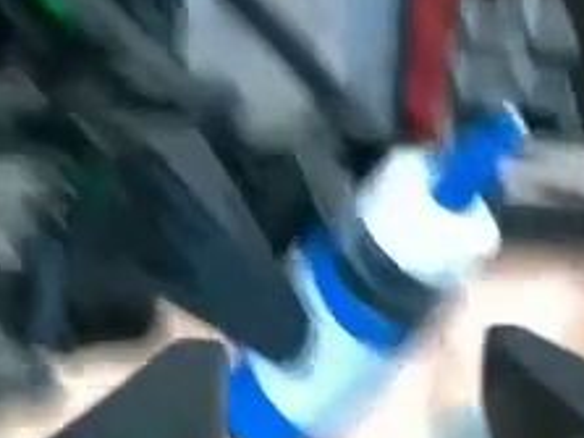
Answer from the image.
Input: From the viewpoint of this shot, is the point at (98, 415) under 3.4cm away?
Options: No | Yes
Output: No
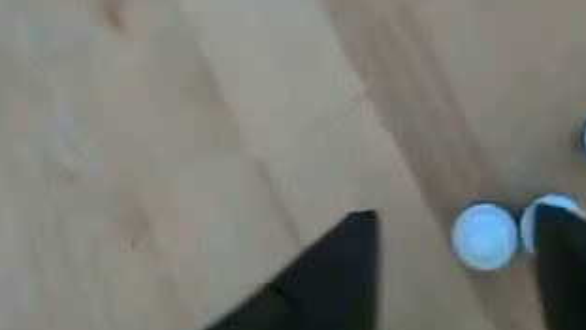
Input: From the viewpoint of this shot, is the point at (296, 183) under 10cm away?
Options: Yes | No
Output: No
